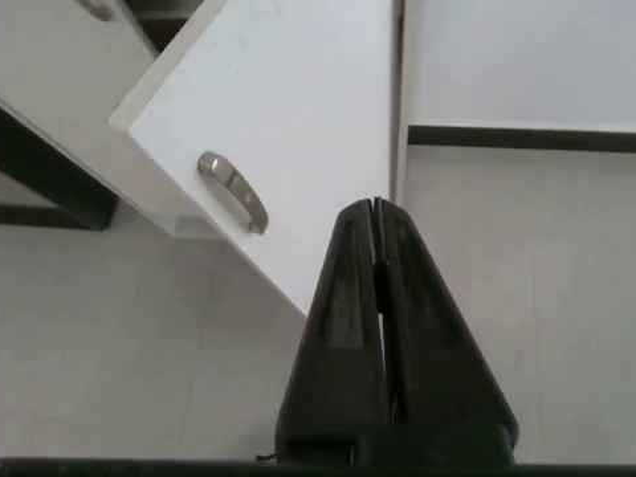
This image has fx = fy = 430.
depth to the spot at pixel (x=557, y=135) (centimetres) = 77.6
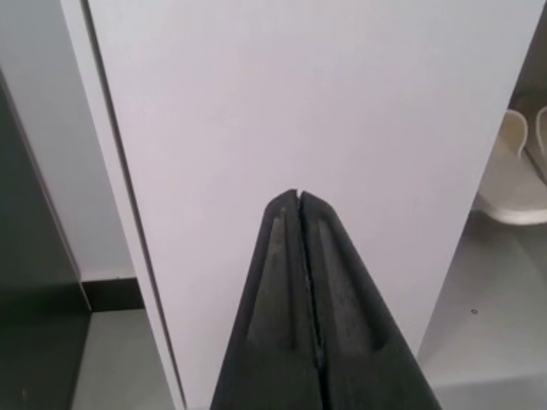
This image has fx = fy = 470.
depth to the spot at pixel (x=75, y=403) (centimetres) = 49.4
